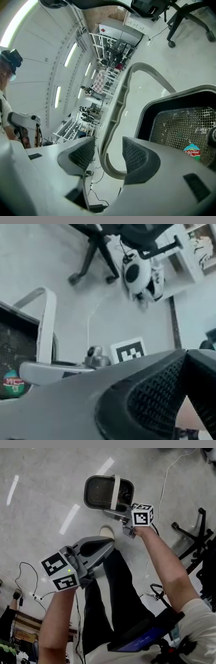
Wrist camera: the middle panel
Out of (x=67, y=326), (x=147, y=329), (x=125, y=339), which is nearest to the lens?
(x=67, y=326)

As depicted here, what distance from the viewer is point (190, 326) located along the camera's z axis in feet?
6.021

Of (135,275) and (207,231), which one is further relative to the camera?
(207,231)

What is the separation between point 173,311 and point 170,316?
13.4 cm

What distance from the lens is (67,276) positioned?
0.836 meters

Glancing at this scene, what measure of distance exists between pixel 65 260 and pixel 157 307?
1.301 m

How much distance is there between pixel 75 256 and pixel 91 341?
0.486 meters

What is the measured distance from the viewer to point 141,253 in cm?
83.8

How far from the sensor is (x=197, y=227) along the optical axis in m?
1.569

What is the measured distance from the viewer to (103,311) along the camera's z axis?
3.313 ft

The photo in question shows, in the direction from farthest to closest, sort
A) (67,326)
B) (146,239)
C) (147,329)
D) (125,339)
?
(147,329)
(125,339)
(67,326)
(146,239)

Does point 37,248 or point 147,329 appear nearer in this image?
point 37,248

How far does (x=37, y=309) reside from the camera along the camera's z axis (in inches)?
27.24

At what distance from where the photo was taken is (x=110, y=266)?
105.5cm

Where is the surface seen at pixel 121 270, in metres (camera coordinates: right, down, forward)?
(0.094, -0.528, 1.349)

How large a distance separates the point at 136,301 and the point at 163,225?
0.871 metres

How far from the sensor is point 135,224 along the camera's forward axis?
619 mm

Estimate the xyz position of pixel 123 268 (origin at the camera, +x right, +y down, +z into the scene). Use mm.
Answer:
(114, -563, 1383)

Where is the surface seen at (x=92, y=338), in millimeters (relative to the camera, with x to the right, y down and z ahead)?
(-77, 31, 865)

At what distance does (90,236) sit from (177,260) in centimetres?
176.2

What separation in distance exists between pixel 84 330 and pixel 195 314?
1633mm

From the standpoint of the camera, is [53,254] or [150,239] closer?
[150,239]

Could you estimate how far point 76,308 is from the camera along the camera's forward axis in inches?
33.17
